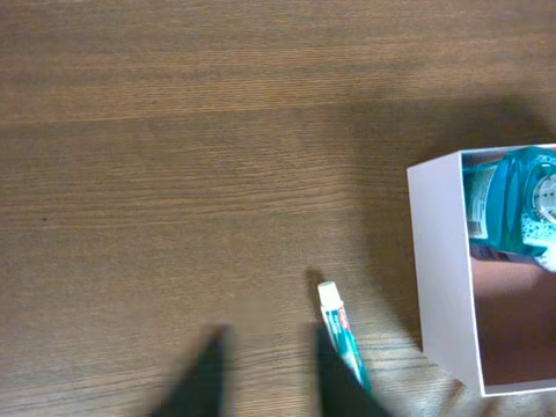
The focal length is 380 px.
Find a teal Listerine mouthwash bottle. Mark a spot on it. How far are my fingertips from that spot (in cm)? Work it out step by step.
Where the fingertips would meet: pixel (269, 342), depth: about 9.5 cm
Teal Listerine mouthwash bottle: pixel (531, 197), depth: about 24.8 cm
Forward = object depth - fingertip depth = 24.8 - 9.5 = 15.3 cm
Right of the fingertips: about 17.2 cm
Down from the fingertips: about -4.2 cm
Distance = sqrt(forward^2 + right^2 + down^2) = sqrt(15.3^2 + 17.2^2 + (-4.2)^2) = 23.4 cm
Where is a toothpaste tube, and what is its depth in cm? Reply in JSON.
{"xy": [333, 306], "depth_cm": 35.2}
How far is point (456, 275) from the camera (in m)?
0.300
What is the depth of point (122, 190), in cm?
36.1
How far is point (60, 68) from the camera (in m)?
0.362
